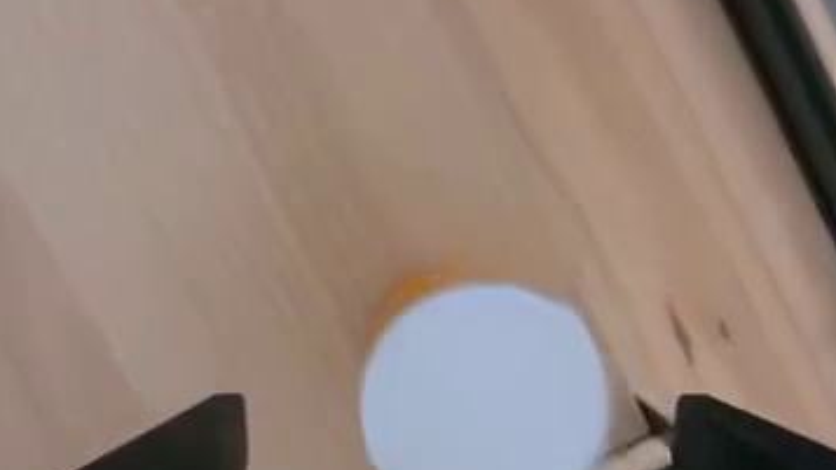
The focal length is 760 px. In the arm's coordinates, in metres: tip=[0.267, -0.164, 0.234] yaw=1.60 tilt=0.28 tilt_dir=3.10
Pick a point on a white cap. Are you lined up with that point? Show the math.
White cap: pixel (488, 403)
Where the gripper would land: (450, 380)
Offset right in the picture ≈ 0.007 m
Offset up in the picture ≈ -0.004 m
Picture right, in the arm's axes = (cos(yaw), sin(yaw)) = (cos(1.60), sin(1.60)) = (-0.029, 1.000)
Picture up, in the arm's axes = (-sin(yaw), cos(yaw)) = (-1.000, -0.029)
Move = offset right * picture right + offset up * picture up = 0.007 * (-0.029, 1.000) + (-0.004) * (-1.000, -0.029) = (0.004, 0.007) m
Target = tip + move = (0.267, -0.164) + (0.004, 0.007) = (0.271, -0.157) m
Distance to move = sqrt(0.004^2 + 0.007^2) = 0.008 m
Lined up (within 0.02 m)? 0.008 < 0.02, so yes
